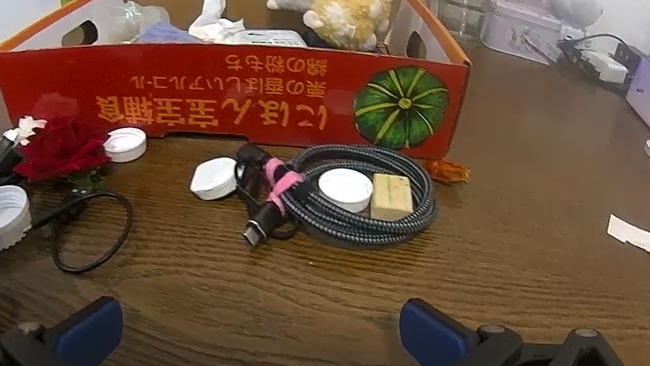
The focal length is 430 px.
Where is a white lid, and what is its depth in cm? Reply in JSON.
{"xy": [350, 189], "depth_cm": 23.3}
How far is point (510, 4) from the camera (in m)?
0.466
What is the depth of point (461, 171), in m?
0.244
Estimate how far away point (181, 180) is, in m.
0.257
